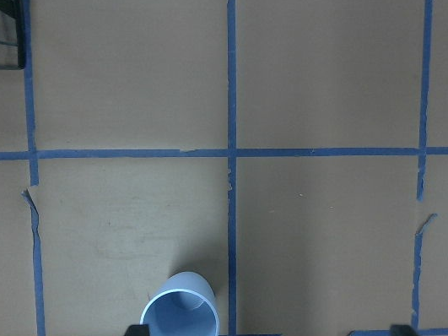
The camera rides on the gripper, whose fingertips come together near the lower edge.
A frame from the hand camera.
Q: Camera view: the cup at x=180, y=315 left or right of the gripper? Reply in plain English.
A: Looks like left.
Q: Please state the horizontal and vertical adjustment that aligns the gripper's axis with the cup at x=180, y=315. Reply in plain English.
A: Move the gripper 8.4 centimeters to the left and 12.8 centimeters down.
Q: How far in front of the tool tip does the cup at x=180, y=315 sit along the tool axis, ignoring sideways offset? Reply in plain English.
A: About 31.0 centimeters, forward only.
